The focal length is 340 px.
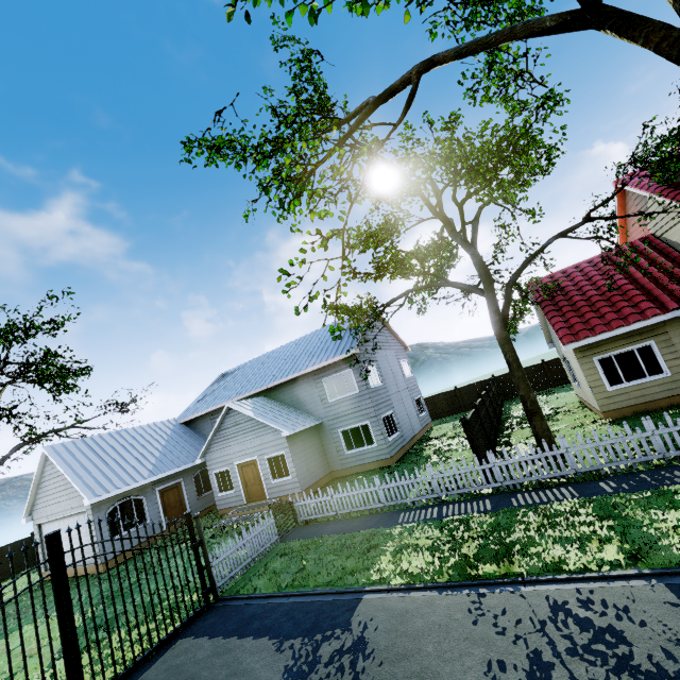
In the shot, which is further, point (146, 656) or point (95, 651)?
point (95, 651)

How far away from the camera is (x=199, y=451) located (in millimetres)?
22094

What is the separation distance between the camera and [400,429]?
2038 cm

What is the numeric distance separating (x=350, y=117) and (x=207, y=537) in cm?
1802

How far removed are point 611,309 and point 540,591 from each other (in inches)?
469

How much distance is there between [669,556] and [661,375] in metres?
9.92

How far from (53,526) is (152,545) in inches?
216

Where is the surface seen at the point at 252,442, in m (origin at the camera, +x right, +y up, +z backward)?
(-4.69, -5.49, -18.20)

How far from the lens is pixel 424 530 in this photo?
31.0 ft

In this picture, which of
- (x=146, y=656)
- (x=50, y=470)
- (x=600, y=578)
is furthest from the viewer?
(x=50, y=470)

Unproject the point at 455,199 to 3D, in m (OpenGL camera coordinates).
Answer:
(4.45, 5.43, -13.12)

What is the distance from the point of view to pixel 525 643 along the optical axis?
5.02 meters

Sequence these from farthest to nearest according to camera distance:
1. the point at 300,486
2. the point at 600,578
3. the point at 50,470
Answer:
1. the point at 50,470
2. the point at 300,486
3. the point at 600,578

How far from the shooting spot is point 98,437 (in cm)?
2002

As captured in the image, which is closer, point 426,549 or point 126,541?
point 426,549

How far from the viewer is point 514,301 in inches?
596

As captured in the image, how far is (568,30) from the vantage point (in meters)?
7.44

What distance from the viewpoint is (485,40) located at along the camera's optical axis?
330 inches

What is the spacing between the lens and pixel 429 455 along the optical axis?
17.2 metres

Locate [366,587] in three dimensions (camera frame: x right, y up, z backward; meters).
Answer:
(0.60, -5.68, -7.82)

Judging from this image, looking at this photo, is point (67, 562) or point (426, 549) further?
point (67, 562)

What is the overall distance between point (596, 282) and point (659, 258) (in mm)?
2224

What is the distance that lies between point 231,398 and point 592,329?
19.7 m
